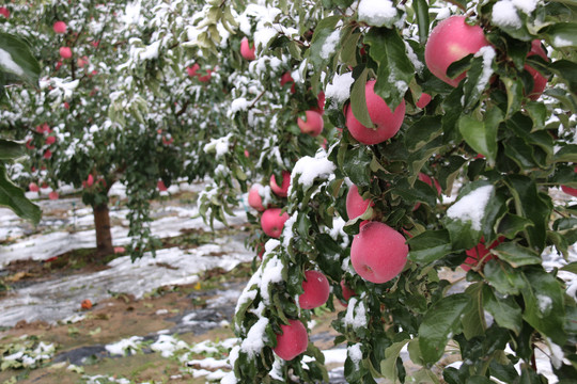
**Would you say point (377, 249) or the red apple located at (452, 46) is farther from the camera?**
Point (377, 249), by depth.

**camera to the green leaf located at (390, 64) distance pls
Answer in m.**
0.76 meters.

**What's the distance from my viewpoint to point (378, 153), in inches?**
Estimated at 39 inches.

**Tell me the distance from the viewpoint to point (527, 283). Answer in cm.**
About 69 centimeters.

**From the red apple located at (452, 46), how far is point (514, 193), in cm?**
Straight line: 21 centimeters.

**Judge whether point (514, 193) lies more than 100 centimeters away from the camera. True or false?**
false

